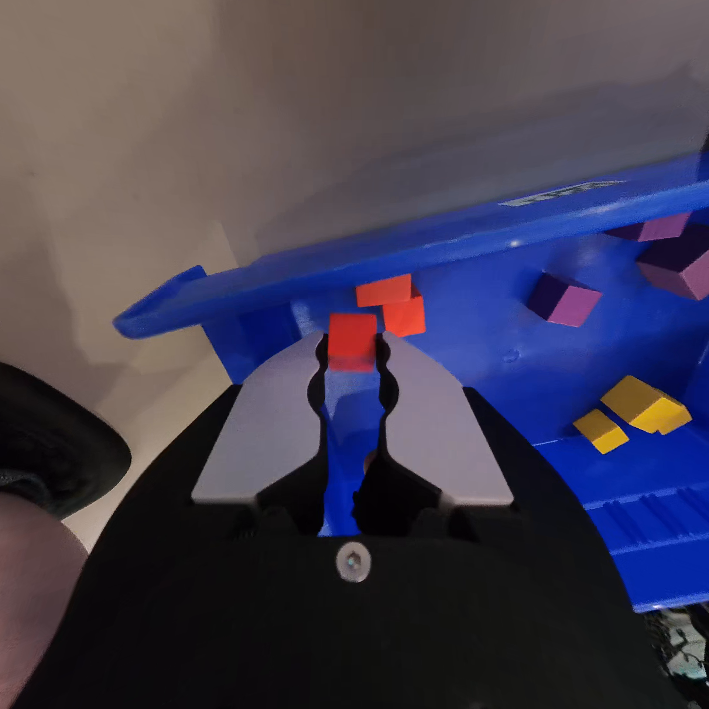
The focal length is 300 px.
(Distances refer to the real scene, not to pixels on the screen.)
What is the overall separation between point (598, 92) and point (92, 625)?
0.22 meters

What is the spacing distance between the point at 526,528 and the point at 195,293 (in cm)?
8.6

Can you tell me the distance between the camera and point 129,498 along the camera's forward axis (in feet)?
0.20

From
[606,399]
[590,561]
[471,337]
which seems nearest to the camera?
[590,561]

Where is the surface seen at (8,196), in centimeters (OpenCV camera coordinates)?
(-15.0, -6.9, 12.9)

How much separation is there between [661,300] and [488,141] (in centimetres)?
14.4

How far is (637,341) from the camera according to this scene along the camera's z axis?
0.623ft

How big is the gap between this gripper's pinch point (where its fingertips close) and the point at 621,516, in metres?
0.21

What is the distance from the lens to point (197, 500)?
0.06 meters

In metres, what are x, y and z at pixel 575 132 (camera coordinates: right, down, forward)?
(0.098, -0.099, 0.132)

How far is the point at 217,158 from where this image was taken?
5.02 inches

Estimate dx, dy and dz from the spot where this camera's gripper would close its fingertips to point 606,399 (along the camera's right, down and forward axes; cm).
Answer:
(17.8, 4.0, 6.5)

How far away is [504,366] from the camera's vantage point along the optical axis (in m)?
0.19

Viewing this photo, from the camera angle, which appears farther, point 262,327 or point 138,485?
point 262,327

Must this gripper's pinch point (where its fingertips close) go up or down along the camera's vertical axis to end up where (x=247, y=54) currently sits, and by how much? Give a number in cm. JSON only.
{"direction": "up", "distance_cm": 10.4}

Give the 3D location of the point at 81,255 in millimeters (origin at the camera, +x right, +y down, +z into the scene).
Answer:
(-132, -48, 144)

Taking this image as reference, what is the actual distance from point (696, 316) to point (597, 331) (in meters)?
0.06

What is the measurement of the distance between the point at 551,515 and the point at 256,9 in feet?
0.58

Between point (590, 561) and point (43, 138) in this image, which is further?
point (43, 138)

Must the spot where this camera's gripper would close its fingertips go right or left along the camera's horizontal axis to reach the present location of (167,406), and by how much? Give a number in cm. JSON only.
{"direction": "left", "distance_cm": 12.2}

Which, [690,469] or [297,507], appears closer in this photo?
[297,507]

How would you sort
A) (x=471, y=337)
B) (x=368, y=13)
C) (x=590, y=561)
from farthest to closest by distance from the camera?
(x=471, y=337)
(x=368, y=13)
(x=590, y=561)

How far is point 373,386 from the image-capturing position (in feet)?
0.65

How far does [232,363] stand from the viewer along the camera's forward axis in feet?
0.41

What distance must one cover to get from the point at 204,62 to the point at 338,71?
5.1 cm

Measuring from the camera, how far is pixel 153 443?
211mm

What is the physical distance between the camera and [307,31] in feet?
0.36
